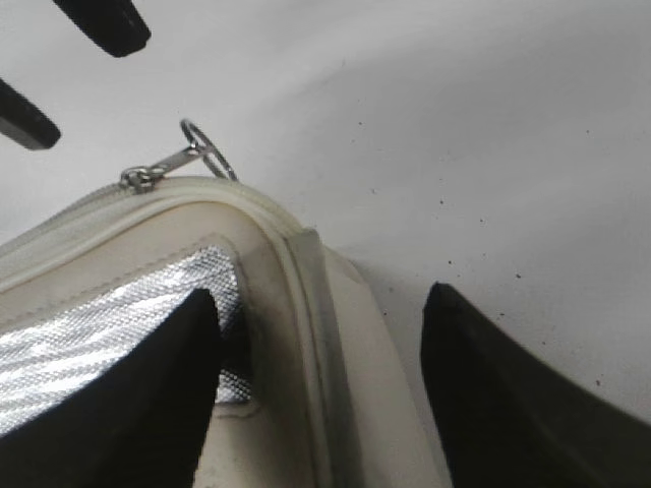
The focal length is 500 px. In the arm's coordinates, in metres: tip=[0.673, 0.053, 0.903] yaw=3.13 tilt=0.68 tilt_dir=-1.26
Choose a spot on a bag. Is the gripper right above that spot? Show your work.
Bag: pixel (188, 343)
Spot straight below the gripper: (381, 330)
Gap right in the image ≈ -0.019 m
Gap up in the image ≈ -0.002 m
Image right, in the arm's axes = (cos(yaw), sin(yaw)) = (cos(3.13), sin(3.13)) = (-1.000, 0.012)
Image up, in the arm's axes = (-sin(yaw), cos(yaw)) = (-0.012, -1.000)
Move = gap right · image right + gap up · image up = -0.019 · (-1.000, 0.012) + (-0.002) · (-0.012, -1.000) = (0.019, 0.002) m
New position = tip + move = (0.673, 0.053) + (0.019, 0.002) = (0.692, 0.055) m
Length of the move = √(0.019² + 0.002²) = 0.019 m
Lined up (within 0.02 m)? 0.019 < 0.02, so yes
